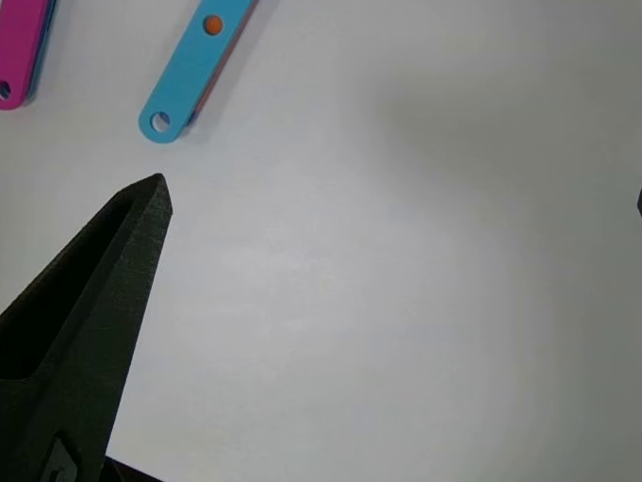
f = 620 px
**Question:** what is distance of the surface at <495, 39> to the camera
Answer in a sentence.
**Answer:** Relative to the camera, the surface at <495, 39> sits at a depth of 27.2 centimeters.

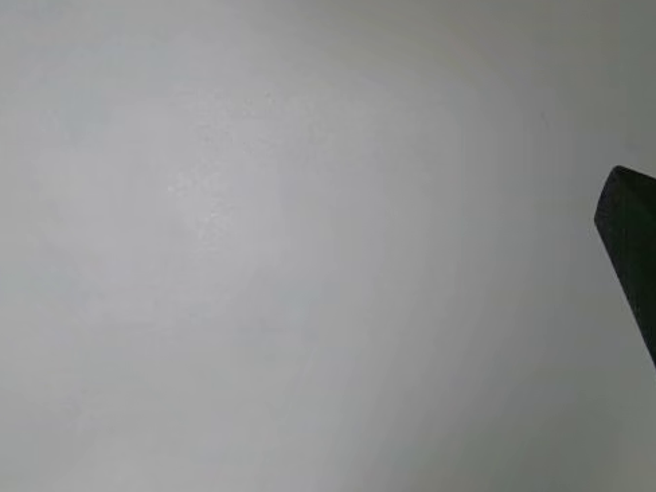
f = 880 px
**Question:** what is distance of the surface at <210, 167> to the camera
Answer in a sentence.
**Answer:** Relative to the camera, the surface at <210, 167> sits at a depth of 29.4 centimeters.

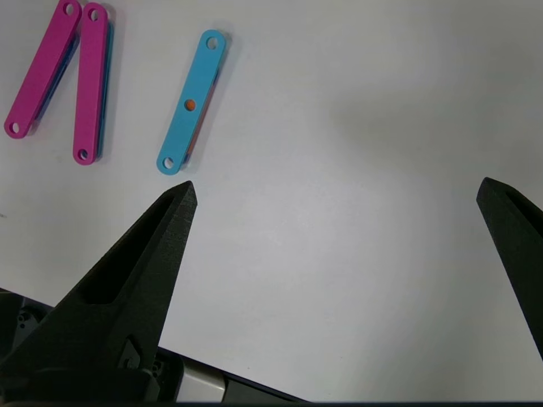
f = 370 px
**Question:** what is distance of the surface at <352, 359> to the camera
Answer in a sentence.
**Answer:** Relative to the camera, the surface at <352, 359> sits at a depth of 31.5 centimeters.

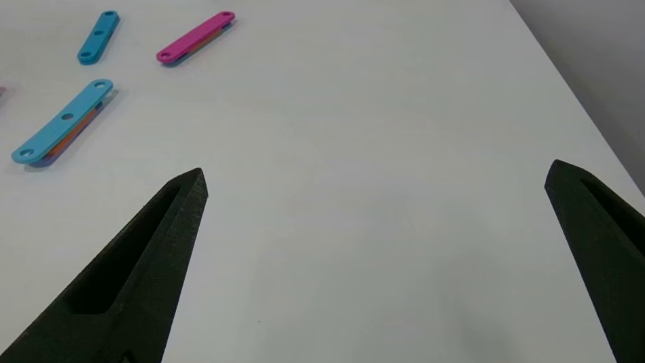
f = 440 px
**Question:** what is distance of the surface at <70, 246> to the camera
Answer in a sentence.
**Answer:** Relative to the camera, the surface at <70, 246> sits at a depth of 28.3 centimeters.

